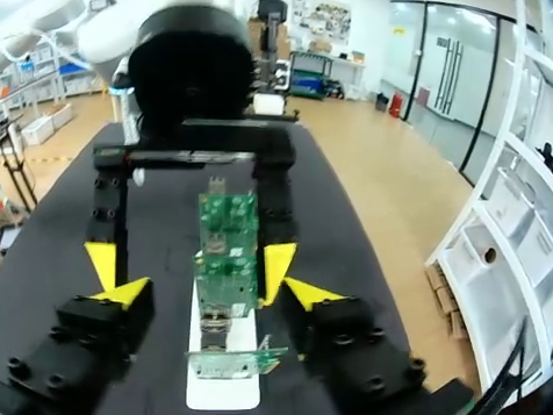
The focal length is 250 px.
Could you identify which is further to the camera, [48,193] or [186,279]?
[48,193]

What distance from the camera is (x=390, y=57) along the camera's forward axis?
12.396 ft

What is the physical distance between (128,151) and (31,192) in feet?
5.759

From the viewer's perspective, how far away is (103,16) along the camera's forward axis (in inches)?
6.59

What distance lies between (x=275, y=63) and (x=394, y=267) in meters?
2.105

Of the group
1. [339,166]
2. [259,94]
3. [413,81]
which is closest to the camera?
[339,166]

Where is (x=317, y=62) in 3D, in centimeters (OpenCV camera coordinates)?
(81.6, -243.6, 365.0)

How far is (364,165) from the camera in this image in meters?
2.229

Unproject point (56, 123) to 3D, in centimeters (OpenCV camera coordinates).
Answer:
(-287.9, -112.2, 215.2)

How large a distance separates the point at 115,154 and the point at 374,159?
253.2 centimetres

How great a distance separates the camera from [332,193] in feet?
1.708

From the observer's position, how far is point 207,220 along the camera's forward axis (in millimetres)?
254

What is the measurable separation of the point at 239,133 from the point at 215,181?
92 millimetres

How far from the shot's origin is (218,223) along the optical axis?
260mm

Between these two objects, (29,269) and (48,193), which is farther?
(48,193)

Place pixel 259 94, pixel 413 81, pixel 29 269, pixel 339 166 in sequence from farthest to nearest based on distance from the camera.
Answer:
pixel 413 81
pixel 259 94
pixel 339 166
pixel 29 269

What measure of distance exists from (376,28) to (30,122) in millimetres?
6222

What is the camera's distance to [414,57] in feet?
10.581

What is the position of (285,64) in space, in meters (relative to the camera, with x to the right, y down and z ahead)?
(0.208, -2.025, 3.106)

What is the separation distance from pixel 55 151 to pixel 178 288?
277.5cm

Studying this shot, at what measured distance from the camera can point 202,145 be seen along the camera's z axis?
14.8 centimetres

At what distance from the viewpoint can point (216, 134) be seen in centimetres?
14.9
